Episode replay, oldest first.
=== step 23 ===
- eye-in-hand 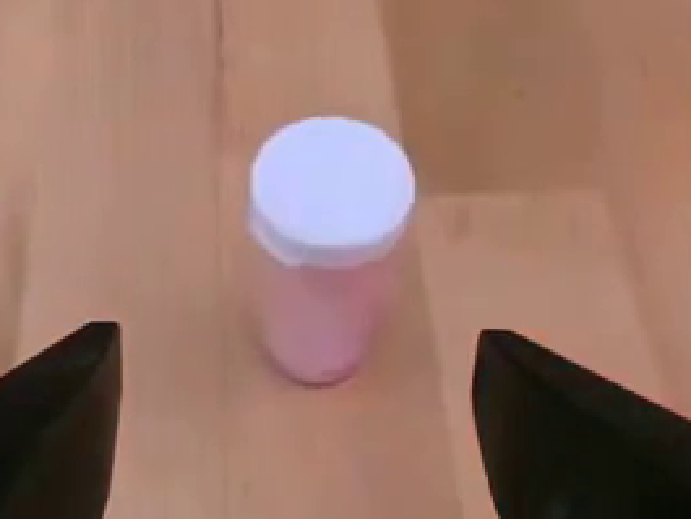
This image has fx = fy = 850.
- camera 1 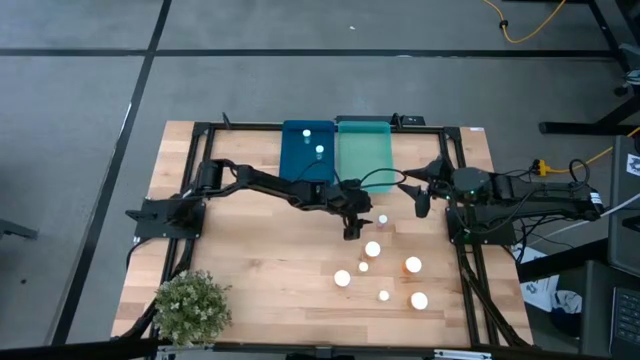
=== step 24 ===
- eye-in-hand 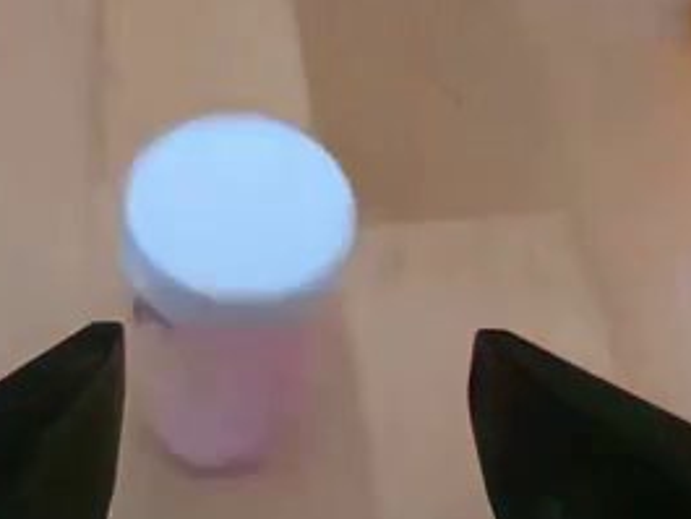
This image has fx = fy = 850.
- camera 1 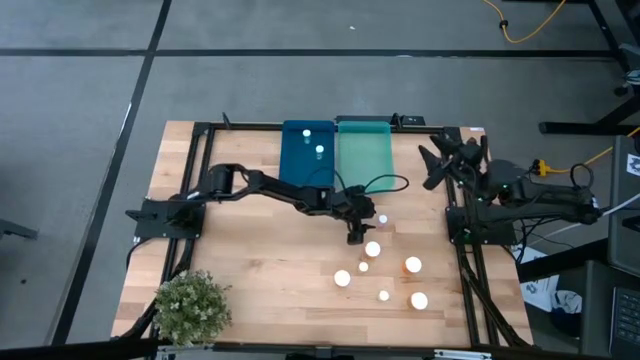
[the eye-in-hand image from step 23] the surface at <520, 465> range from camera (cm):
9.6
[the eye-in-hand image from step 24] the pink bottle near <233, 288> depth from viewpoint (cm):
9.6
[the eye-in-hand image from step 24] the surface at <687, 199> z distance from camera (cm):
18.5
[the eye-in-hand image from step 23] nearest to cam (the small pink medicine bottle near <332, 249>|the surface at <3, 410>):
surface at <3, 410>
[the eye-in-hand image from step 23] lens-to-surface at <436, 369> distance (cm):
19.0
